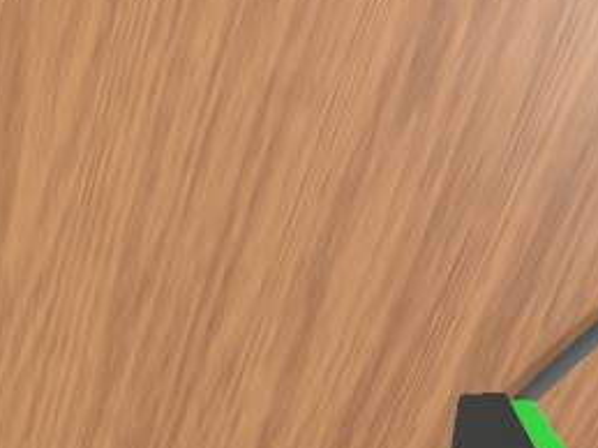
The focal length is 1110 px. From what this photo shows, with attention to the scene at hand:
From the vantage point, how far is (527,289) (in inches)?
10.38

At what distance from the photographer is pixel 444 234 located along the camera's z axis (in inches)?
9.96

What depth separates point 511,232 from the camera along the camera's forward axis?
0.839ft

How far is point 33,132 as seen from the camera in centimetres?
22.5

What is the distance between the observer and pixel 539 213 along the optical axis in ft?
0.83
